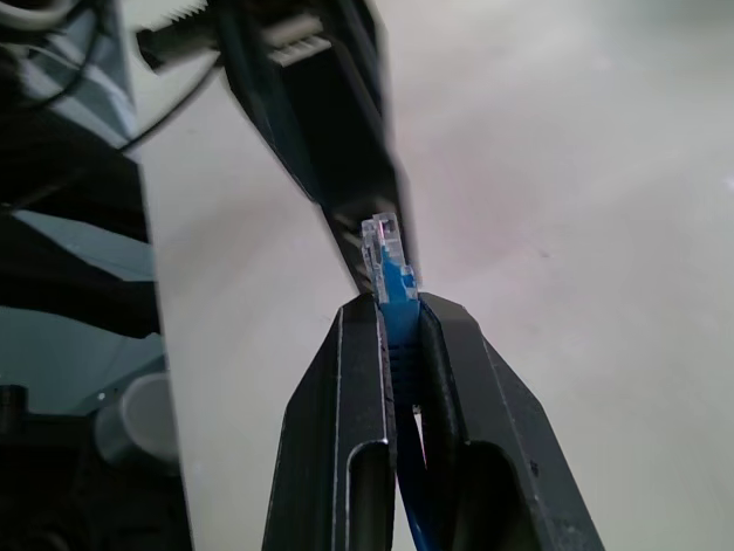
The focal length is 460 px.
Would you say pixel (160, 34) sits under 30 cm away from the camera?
Yep.
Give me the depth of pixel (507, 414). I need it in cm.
6.4 cm.
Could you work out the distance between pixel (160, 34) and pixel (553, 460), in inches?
5.8 in.
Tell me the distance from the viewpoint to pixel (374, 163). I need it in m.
0.112 m.
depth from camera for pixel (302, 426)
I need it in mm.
64 mm.
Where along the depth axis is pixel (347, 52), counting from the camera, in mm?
119 mm.
